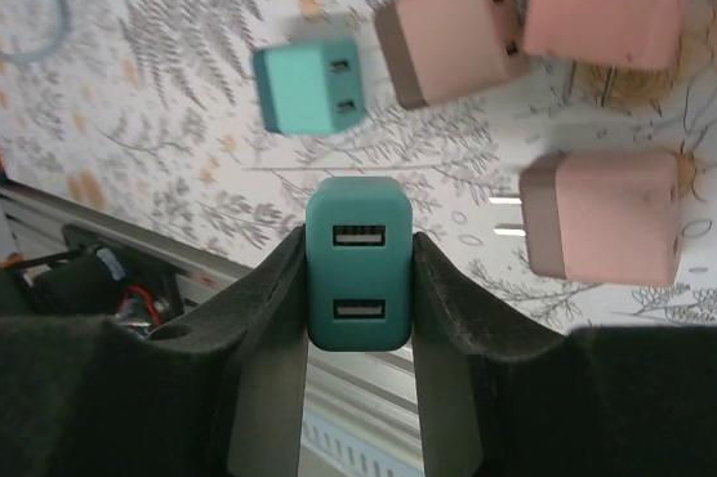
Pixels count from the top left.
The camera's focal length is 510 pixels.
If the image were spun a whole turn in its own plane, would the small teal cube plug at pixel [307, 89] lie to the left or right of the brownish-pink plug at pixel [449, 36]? left
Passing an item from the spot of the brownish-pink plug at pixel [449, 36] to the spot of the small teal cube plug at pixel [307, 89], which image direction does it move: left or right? left
